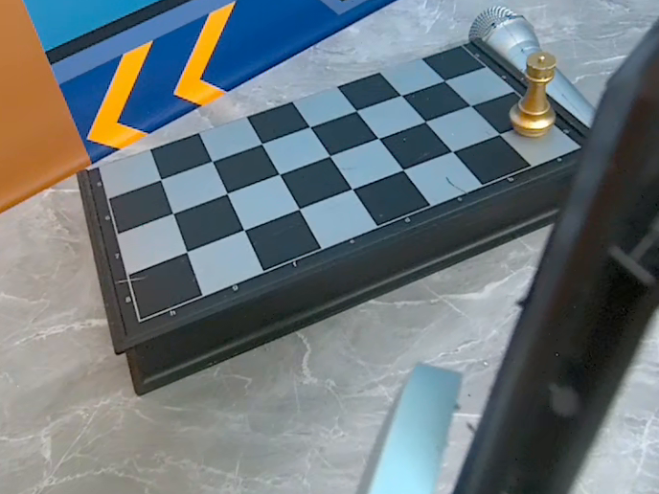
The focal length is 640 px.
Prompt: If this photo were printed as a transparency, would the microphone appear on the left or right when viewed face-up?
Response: Right.

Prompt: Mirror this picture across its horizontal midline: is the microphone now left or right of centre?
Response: Right.

